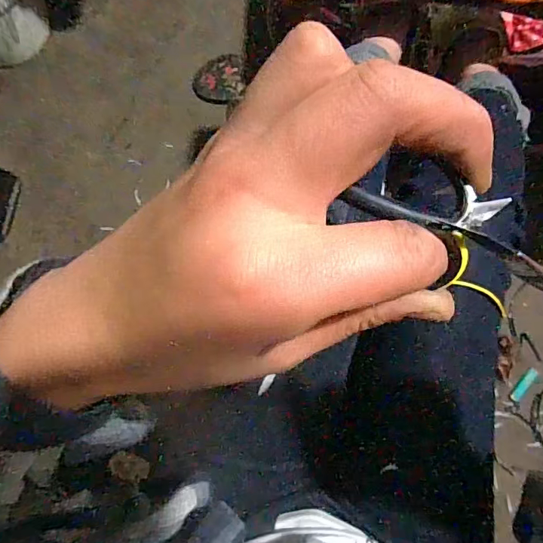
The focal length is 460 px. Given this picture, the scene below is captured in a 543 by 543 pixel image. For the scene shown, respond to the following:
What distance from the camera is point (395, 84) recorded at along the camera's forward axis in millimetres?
102

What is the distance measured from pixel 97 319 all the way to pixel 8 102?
1.28 metres

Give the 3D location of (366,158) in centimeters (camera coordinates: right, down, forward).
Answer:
(2.4, -2.8, 11.2)

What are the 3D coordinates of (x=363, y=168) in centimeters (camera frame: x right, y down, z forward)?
(2.4, -2.6, 11.4)

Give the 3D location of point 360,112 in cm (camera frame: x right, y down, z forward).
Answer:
(2.1, -3.6, 10.2)

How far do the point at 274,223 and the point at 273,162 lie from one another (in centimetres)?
1.5

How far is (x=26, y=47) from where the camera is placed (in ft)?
3.63

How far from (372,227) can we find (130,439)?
6.98 inches

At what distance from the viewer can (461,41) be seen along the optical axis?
0.62m

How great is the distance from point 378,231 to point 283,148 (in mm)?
33

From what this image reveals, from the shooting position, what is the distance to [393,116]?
0.342 ft

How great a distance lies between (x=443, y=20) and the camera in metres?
0.61

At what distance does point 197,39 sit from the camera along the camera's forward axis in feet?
3.73

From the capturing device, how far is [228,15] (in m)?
1.12

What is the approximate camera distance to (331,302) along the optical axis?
0.377 ft

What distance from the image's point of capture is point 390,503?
406 mm
